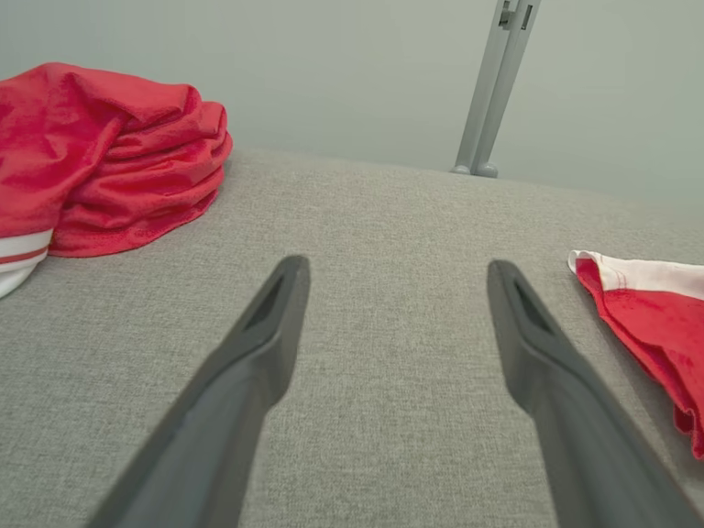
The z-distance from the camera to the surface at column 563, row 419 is 6.5 centimeters.
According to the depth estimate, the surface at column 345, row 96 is 67.3 centimeters from the camera.
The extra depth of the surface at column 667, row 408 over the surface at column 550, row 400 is 14.9 centimeters.
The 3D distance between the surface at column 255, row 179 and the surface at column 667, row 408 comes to 31.4 centimeters.
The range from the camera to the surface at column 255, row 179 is 36.3 centimeters.
